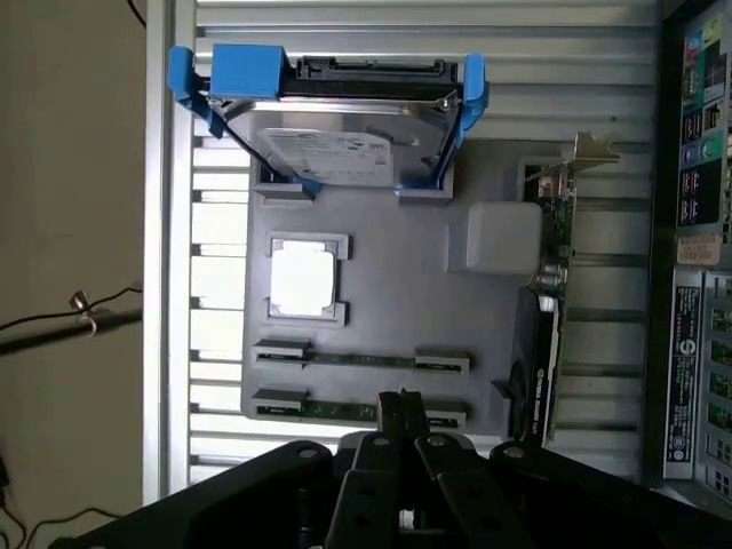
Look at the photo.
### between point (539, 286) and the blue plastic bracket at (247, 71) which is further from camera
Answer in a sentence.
Of point (539, 286) and the blue plastic bracket at (247, 71), the one with the larger depth is point (539, 286).

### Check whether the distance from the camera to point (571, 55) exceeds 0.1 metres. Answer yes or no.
yes

